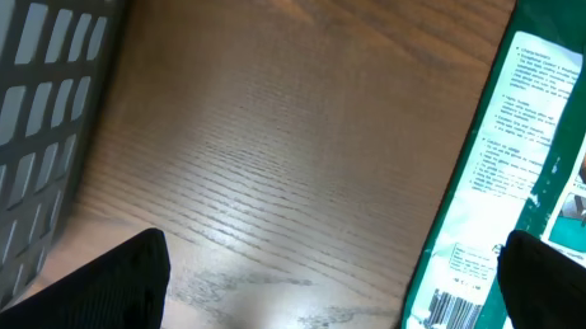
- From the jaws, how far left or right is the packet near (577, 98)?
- 17.4 cm right
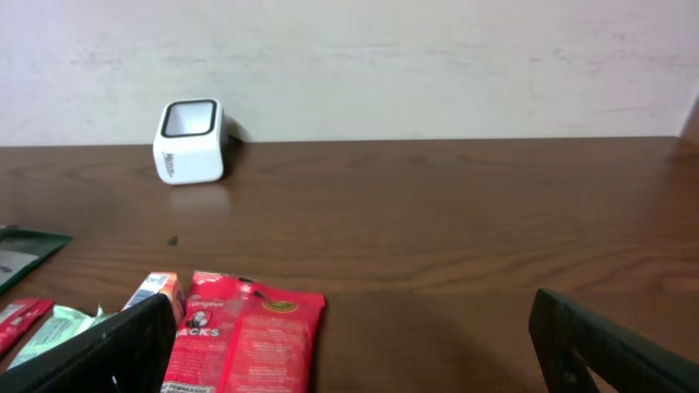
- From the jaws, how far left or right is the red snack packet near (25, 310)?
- 27.3 cm left
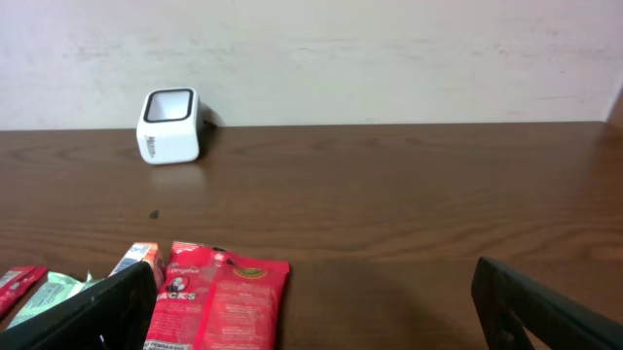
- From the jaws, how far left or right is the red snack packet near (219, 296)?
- 6.9 cm left
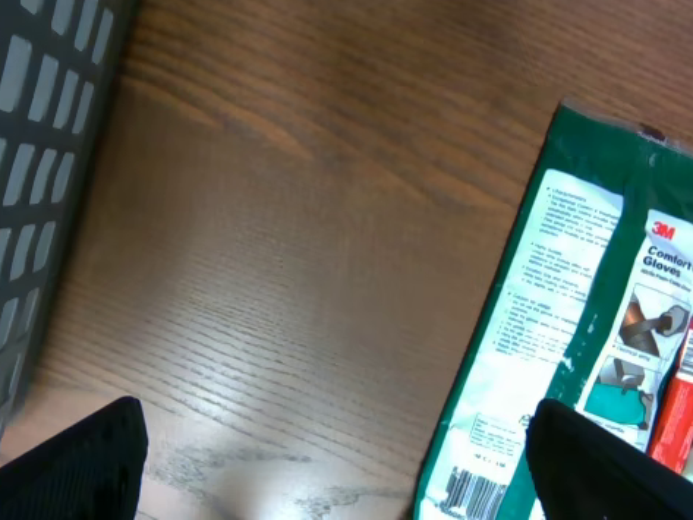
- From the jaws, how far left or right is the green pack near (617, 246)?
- 17.4 cm right
